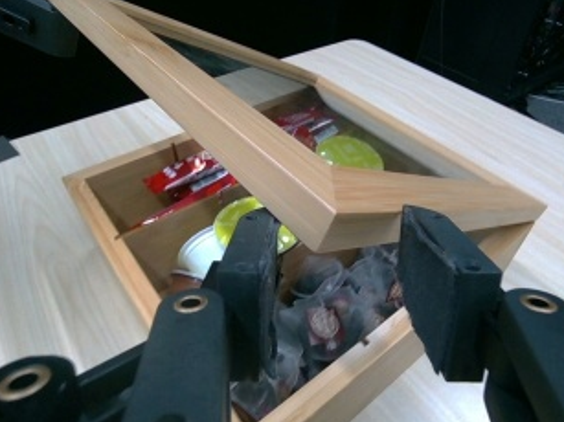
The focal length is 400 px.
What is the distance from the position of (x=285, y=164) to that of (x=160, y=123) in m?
0.402

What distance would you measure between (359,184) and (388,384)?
0.181 metres

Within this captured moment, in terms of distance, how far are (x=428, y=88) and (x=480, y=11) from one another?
1.281 meters

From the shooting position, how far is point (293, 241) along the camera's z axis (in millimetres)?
232

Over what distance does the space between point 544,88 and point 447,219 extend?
2182 mm

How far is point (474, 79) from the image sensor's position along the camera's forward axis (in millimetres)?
1659

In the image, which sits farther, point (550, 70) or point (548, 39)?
point (550, 70)

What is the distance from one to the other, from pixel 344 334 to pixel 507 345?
15.8cm

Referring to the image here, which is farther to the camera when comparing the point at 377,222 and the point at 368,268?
the point at 368,268

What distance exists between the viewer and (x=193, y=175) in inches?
11.21

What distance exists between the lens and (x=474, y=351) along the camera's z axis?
72 millimetres

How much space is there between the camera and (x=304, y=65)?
0.584 meters

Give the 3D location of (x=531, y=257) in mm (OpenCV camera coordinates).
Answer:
(211, 40, 324)

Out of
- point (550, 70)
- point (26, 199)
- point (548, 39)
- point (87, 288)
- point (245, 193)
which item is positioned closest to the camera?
point (245, 193)

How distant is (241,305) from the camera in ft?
0.240

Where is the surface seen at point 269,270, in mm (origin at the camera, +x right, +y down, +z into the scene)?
(-2, 11, 77)

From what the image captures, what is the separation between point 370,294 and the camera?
25.2 cm

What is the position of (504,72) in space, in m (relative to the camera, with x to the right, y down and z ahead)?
(0.897, -0.560, 1.554)

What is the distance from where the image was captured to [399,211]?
11.1 centimetres

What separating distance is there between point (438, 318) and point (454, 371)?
1.0 centimetres

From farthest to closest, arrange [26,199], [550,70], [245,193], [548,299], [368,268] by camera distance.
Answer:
[550,70]
[26,199]
[245,193]
[368,268]
[548,299]

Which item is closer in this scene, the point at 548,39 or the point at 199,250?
the point at 199,250

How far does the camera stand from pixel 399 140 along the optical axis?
307 mm
